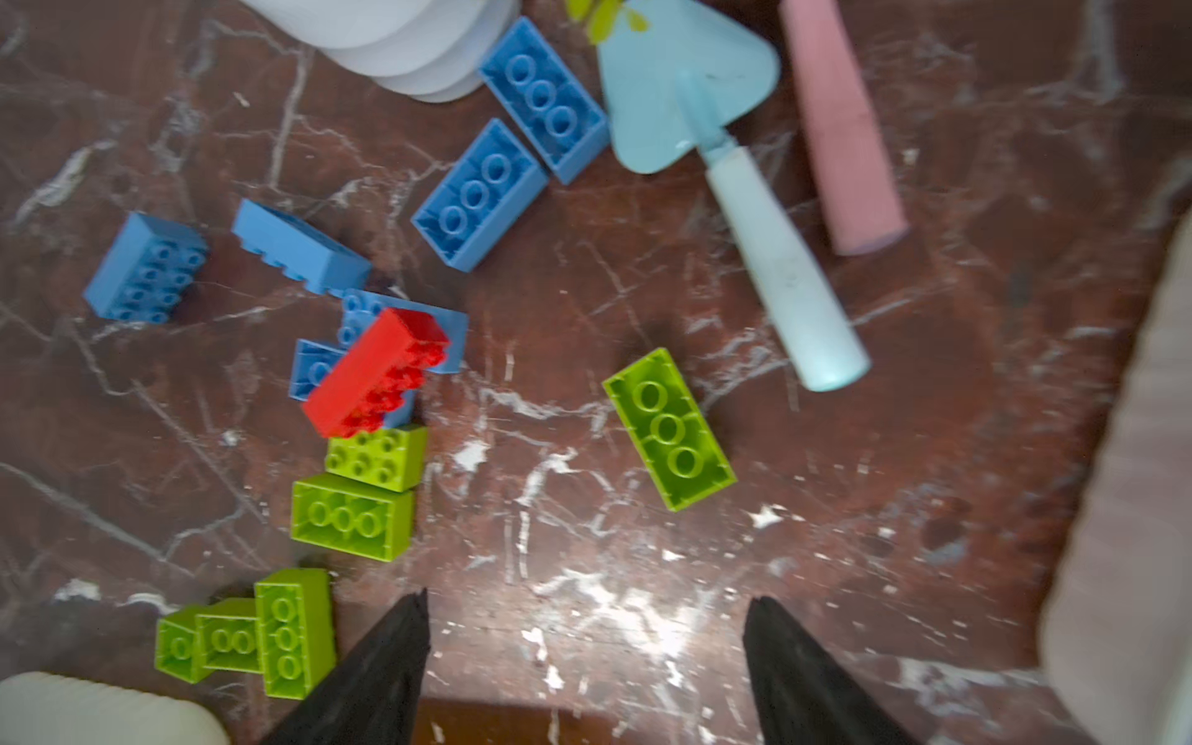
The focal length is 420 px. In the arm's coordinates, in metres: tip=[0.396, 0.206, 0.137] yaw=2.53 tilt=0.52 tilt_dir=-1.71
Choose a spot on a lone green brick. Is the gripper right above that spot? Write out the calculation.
Lone green brick: at (671, 429)
Going straight down, the gripper lands at: (636, 476)
Error right in the image ≈ 0.018 m
Error up in the image ≈ 0.026 m
Image right, in the arm's axes = (cos(yaw), sin(yaw)) = (cos(2.53), sin(2.53)) = (-0.819, 0.574)
Image up, in the arm's axes = (-sin(yaw), cos(yaw)) = (-0.574, -0.819)
Move = error right × image right + error up × image up = 0.018 × (-0.819, 0.574) + 0.026 × (-0.574, -0.819) = (-0.030, -0.011) m
New position = tip + move = (0.396, 0.206) + (-0.030, -0.011) = (0.366, 0.195) m
Distance to move = √((-0.030)² + (-0.011)²) = 0.032 m
Lined up (within 0.02 m)? 0.032 ≥ 0.02, so no
